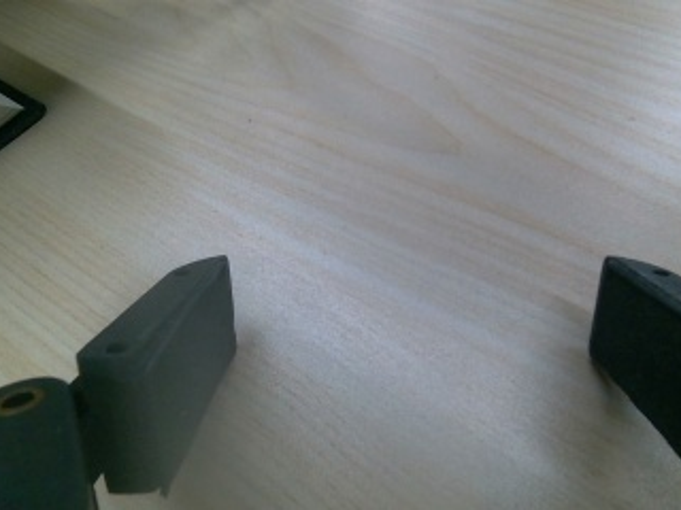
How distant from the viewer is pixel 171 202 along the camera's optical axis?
0.413 feet

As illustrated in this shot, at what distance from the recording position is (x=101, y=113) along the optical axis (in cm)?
14.4

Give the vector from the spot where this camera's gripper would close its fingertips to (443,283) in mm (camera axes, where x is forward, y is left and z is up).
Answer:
(-2, -8, 2)

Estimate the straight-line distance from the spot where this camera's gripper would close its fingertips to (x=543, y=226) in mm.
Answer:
40

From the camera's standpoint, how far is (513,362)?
100mm

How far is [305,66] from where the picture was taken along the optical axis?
0.488 feet

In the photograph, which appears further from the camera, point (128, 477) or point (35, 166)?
point (35, 166)

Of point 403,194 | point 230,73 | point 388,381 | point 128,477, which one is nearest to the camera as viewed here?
point 128,477

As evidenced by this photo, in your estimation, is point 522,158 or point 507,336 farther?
point 522,158

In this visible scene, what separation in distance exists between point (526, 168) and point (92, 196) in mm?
119

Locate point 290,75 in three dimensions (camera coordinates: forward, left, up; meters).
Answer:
(0.147, 0.015, 0.057)

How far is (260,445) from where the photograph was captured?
9.5 cm

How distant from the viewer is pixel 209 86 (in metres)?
0.147

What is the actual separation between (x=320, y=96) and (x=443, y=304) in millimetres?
76

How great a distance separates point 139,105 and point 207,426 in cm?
10.0

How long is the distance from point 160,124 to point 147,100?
0.012 metres

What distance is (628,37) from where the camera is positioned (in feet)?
0.488

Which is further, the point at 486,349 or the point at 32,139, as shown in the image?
the point at 32,139

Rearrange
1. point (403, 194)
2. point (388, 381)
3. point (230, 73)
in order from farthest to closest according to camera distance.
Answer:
point (230, 73) → point (403, 194) → point (388, 381)

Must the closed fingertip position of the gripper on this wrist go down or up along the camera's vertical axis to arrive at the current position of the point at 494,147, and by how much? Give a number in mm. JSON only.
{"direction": "up", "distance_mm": 39}

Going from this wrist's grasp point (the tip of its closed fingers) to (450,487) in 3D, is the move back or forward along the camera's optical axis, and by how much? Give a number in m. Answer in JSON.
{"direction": "back", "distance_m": 0.022}

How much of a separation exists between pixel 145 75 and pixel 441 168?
3.90 inches

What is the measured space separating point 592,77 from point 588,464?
0.377ft

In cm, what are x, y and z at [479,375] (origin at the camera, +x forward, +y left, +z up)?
(9.9, -3.1, -2.6)

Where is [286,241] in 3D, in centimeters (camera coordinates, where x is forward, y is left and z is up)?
(11.8, 1.3, 0.3)

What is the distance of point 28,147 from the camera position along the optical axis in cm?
13.8

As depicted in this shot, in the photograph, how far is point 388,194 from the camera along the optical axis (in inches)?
4.85
